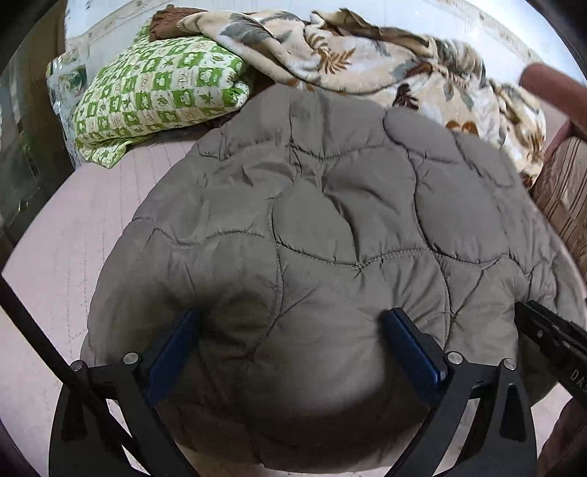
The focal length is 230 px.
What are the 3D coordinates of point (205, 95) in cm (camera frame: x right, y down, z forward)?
(-14.3, -24.5, 29.3)

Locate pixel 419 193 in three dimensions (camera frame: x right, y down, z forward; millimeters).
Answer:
(83, -33, 128)

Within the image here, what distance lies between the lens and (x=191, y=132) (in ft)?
1.414

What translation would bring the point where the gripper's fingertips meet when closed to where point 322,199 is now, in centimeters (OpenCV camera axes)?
(1.9, -6.3, 0.9)

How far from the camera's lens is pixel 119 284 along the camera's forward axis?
10.3cm

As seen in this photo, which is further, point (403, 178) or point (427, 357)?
point (403, 178)

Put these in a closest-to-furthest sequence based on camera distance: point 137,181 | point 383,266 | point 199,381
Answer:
point 199,381
point 383,266
point 137,181

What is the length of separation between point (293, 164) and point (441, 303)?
13.1 cm

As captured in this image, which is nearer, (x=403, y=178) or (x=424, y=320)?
(x=424, y=320)

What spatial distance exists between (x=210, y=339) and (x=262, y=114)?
0.183 m

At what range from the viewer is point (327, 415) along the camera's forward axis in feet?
0.247

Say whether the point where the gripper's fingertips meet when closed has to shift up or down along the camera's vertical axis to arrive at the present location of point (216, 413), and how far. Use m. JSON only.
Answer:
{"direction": "down", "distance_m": 0.044}

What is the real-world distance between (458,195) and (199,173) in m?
0.205

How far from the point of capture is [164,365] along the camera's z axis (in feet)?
0.221

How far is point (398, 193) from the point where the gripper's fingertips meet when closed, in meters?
0.098

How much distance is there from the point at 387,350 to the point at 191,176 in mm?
192

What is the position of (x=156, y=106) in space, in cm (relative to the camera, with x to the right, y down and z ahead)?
(-25.0, -25.4, 30.2)

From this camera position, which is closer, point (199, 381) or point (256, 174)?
point (199, 381)

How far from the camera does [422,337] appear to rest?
77 millimetres

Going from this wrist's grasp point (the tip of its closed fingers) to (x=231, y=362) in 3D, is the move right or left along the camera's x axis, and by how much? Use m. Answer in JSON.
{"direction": "left", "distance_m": 0.028}

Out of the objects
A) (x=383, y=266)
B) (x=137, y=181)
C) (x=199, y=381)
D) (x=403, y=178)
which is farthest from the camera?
(x=137, y=181)

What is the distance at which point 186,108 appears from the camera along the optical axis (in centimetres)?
31.5

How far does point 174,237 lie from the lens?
13.1 cm

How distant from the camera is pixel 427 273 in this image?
0.107 metres

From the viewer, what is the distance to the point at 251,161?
0.155 meters

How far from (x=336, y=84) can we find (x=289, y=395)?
1.413 ft

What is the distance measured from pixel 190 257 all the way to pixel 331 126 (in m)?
0.152
